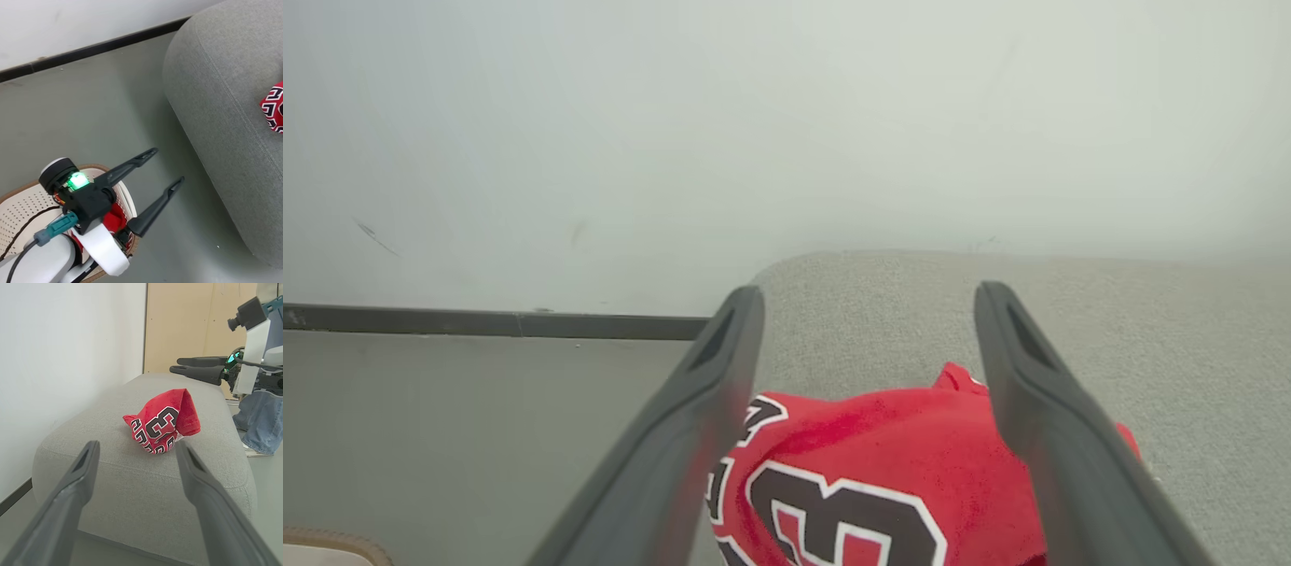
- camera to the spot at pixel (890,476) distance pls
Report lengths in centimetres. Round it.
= 16
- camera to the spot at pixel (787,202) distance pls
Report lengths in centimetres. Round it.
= 72
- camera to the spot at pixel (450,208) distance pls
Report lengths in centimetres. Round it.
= 74
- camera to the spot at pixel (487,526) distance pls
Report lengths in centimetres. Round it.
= 61
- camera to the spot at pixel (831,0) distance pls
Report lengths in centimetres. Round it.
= 58
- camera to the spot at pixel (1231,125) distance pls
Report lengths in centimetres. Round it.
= 64
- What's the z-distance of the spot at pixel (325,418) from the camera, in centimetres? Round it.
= 72
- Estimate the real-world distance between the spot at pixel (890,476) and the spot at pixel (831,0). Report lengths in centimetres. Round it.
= 55
